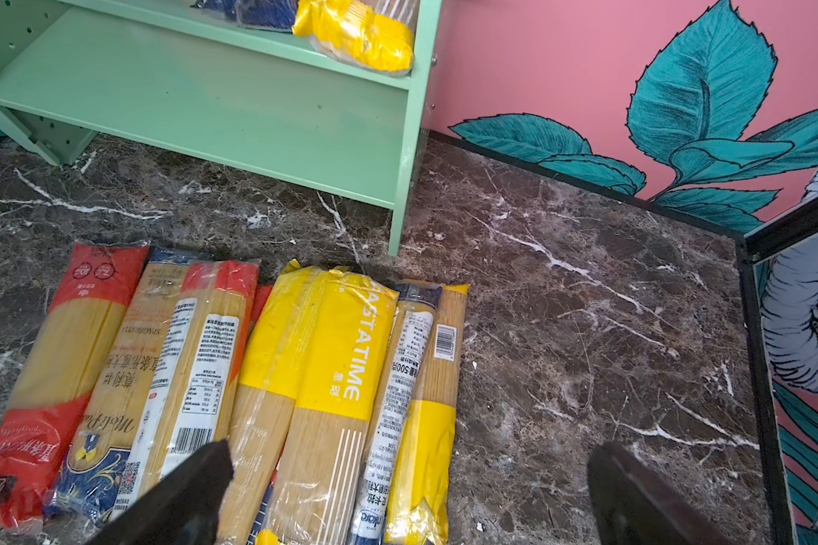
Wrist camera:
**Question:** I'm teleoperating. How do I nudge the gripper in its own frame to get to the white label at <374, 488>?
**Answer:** left: 2.9 centimeters; down: 25.3 centimeters; forward: 15.3 centimeters

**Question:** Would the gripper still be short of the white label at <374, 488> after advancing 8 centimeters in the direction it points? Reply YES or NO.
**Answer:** YES

